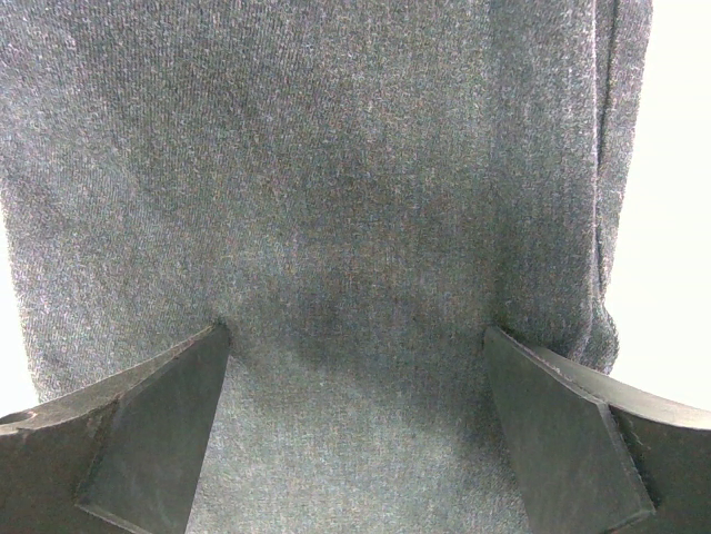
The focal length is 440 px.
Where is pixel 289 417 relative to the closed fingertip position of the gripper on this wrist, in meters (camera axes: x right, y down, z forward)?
(-0.024, 0.030, 0.008)

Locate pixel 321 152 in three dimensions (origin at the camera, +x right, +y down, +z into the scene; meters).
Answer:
(-0.011, -0.033, 0.123)

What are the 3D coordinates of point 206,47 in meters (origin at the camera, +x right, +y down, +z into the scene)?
(-0.041, -0.059, 0.115)

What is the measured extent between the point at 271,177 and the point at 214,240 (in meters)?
0.028

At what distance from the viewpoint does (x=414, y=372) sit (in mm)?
147

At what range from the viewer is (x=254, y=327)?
0.472ft

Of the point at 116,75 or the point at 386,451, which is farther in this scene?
the point at 386,451

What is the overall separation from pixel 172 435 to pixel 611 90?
0.142 metres

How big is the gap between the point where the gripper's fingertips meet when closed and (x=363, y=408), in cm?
2.6

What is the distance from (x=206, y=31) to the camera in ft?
0.372

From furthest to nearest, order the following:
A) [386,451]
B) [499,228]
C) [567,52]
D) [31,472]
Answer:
[386,451] > [499,228] > [567,52] > [31,472]

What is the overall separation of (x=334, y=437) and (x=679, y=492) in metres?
0.116

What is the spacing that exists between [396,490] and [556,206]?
0.122 metres

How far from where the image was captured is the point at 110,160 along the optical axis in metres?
0.130

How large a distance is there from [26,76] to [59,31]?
0.017 metres

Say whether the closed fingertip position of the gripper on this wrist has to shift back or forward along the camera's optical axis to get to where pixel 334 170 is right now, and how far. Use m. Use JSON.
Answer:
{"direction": "back", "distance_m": 0.025}

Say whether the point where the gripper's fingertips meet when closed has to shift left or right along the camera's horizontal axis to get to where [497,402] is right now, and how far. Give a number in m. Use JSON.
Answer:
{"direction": "right", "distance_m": 0.047}

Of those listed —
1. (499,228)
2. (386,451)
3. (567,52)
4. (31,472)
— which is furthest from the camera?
(386,451)

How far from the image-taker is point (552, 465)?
10.0 centimetres

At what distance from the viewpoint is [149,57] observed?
4.59 inches

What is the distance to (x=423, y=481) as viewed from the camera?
0.549 feet

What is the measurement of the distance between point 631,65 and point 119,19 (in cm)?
13.4

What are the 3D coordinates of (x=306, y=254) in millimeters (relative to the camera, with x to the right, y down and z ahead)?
(-17, -5, 133)

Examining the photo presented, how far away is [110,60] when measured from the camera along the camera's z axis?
0.385ft

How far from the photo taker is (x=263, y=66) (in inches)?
4.57

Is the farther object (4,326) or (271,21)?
(4,326)
